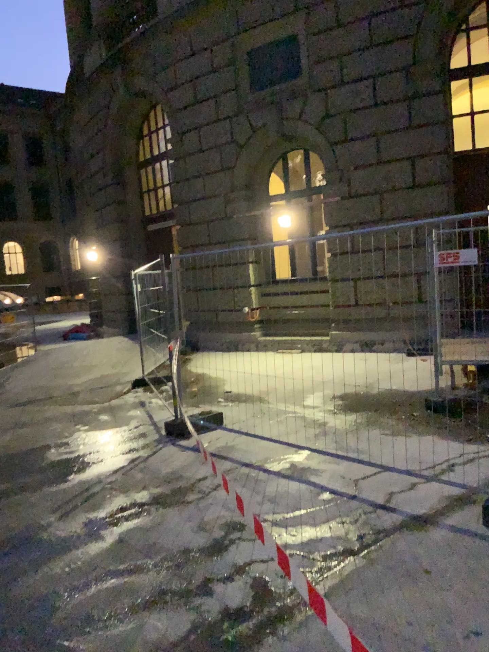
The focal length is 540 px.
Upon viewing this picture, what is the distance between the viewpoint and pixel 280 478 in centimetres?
435

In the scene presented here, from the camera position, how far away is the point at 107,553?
3.36 m

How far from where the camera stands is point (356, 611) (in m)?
2.57

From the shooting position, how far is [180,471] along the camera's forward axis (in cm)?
466

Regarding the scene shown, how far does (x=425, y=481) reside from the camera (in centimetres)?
414

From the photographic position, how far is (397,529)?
340cm

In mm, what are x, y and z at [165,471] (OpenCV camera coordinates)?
(-673, 1317, 4680)

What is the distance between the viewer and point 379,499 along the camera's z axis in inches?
152

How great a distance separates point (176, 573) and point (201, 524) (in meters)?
0.59

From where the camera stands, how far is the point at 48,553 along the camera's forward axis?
339cm

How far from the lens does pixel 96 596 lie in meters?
2.89

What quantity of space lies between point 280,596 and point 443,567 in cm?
91

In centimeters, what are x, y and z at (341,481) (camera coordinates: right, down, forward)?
(76, 127, 423)

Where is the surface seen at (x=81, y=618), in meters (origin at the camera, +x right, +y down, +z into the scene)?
(-0.81, 1.50, 2.70)

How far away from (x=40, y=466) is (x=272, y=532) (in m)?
2.54
